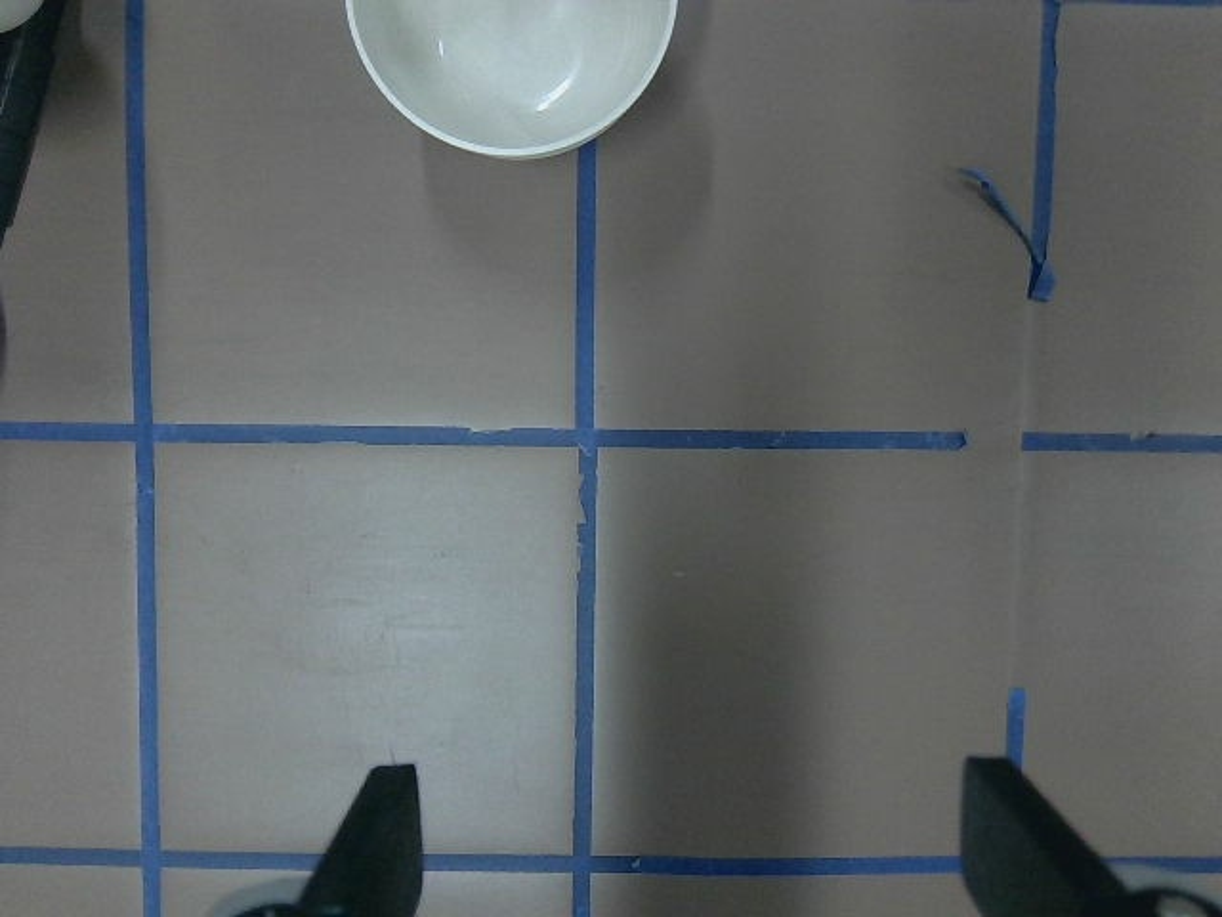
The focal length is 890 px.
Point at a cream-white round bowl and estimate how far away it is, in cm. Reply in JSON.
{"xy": [503, 77], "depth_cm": 46.4}
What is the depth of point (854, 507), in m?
0.487
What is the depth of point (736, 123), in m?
0.473
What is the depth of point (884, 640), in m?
0.493
